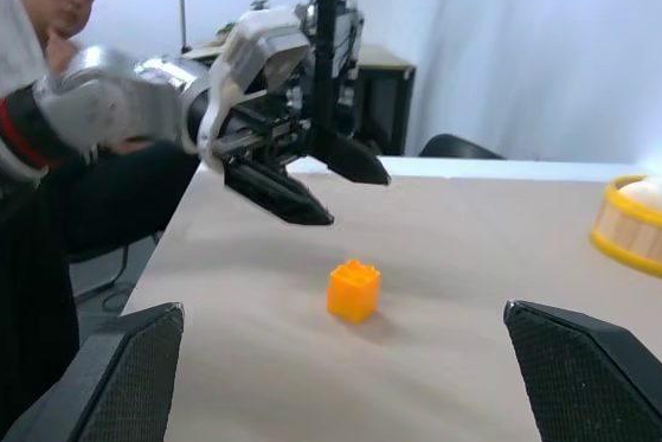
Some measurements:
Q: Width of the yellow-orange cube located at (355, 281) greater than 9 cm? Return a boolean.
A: false
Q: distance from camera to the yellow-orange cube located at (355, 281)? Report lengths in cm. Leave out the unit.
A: 37
